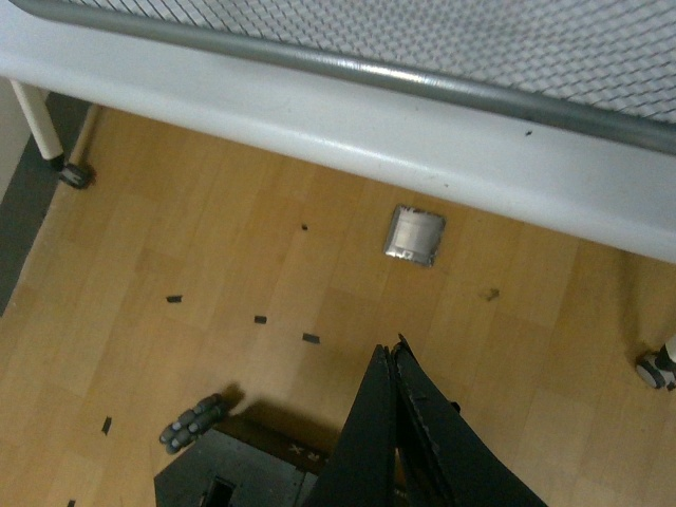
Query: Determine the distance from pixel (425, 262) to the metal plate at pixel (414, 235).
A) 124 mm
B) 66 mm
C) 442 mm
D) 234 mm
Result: B
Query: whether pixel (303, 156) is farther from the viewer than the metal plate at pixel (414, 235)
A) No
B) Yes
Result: A
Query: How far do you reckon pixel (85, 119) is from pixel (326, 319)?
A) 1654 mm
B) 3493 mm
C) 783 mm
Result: C
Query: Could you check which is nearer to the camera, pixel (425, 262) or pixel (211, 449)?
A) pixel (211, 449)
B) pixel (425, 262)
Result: A
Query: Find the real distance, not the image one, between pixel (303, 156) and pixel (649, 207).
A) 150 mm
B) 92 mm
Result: A
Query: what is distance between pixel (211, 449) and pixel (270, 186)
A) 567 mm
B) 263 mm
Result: A
